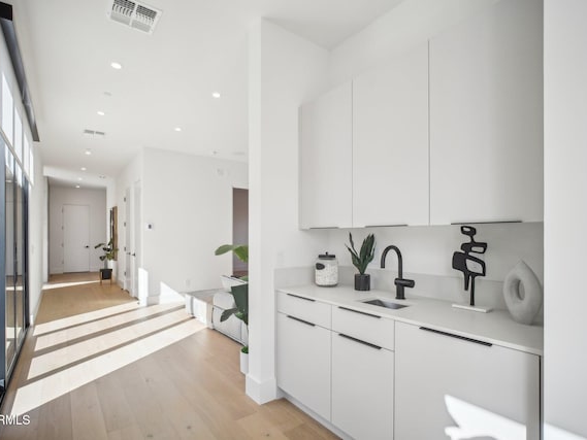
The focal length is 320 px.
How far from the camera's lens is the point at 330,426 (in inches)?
83.7

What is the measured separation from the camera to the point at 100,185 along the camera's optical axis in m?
10.2

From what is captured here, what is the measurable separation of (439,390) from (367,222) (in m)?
1.08

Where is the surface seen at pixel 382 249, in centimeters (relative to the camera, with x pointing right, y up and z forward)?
(69, -23, 250)

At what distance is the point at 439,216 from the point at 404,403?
1003mm

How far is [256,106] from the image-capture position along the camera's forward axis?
2.57 metres

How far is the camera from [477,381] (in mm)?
1376

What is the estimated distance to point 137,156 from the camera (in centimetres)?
634

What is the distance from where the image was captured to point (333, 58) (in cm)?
298

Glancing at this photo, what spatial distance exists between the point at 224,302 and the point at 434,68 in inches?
133

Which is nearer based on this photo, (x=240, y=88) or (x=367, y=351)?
(x=367, y=351)

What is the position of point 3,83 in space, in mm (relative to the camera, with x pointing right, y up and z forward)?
(-2290, 1076, 2463)

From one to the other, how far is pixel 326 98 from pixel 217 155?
14.5 feet

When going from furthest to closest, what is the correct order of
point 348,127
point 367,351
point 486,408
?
point 348,127, point 367,351, point 486,408

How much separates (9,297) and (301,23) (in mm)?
3592

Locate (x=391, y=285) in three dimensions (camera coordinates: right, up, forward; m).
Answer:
(0.74, -0.50, 2.45)

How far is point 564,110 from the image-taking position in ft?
3.80

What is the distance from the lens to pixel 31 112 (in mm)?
3838

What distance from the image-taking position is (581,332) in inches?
43.0

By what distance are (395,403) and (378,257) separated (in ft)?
3.60

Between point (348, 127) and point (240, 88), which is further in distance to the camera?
point (240, 88)

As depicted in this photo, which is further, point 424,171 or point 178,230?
point 178,230

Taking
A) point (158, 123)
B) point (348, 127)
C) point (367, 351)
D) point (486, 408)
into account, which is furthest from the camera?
point (158, 123)
